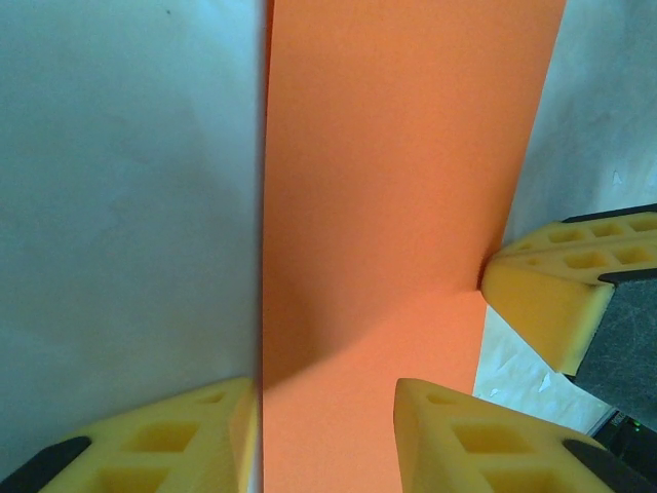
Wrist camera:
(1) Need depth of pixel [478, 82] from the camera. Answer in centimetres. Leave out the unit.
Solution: 11.2
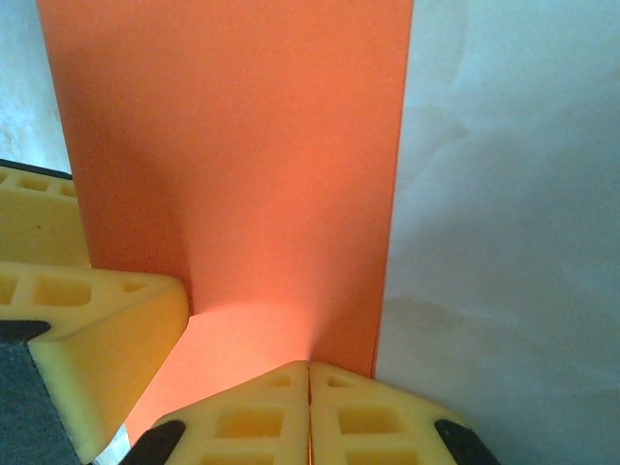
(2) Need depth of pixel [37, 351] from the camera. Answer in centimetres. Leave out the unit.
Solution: 6.3
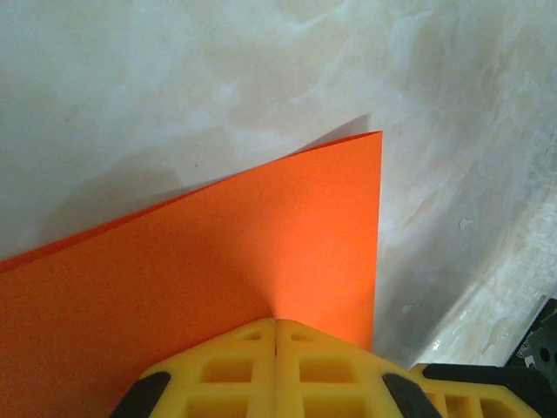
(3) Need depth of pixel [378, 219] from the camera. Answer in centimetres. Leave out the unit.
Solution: 11.1
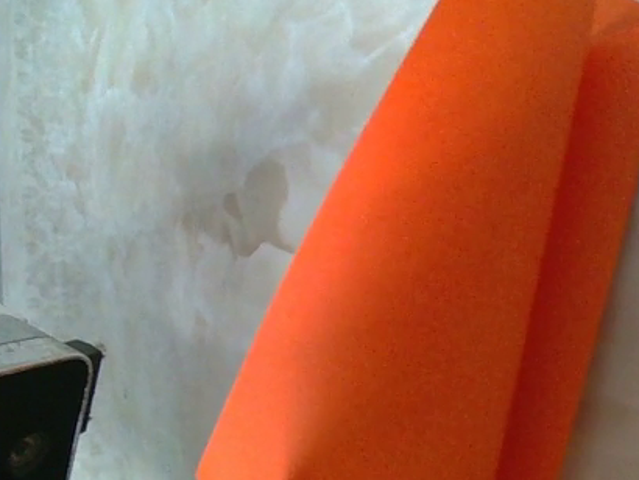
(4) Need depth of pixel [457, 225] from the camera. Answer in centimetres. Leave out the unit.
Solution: 8.2
